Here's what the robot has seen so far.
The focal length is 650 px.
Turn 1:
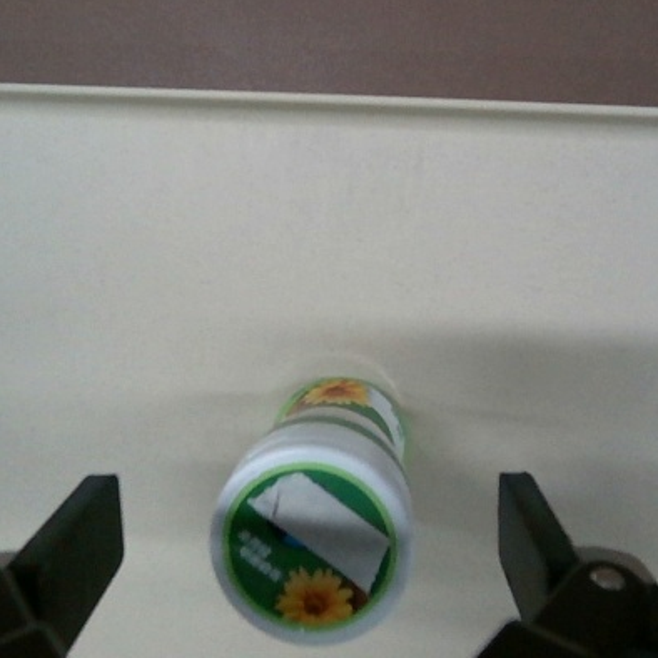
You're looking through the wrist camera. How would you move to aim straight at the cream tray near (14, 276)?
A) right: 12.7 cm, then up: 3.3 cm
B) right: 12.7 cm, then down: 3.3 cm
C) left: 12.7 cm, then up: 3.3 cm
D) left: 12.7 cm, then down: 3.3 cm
C) left: 12.7 cm, then up: 3.3 cm
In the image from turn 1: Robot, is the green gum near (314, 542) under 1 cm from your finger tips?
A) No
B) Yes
A) No
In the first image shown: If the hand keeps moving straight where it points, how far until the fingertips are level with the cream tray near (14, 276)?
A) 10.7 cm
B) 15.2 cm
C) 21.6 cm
A) 10.7 cm
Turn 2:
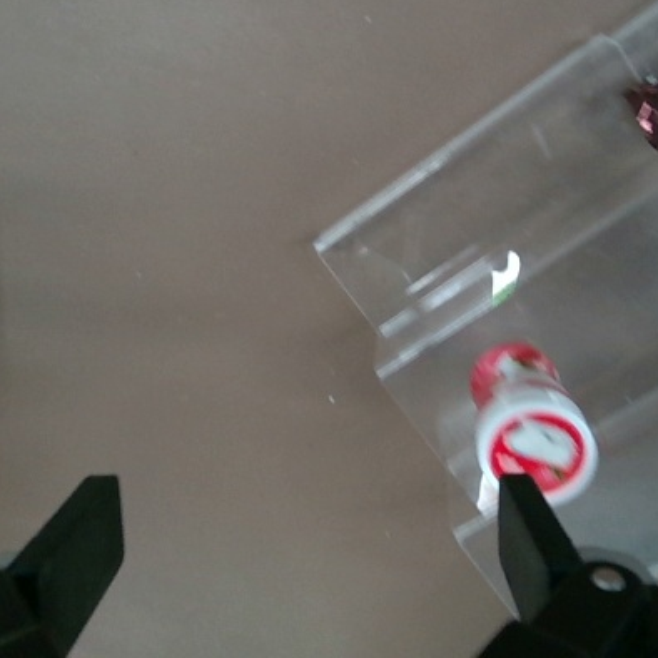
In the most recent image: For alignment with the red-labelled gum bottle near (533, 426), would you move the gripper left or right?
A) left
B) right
B) right
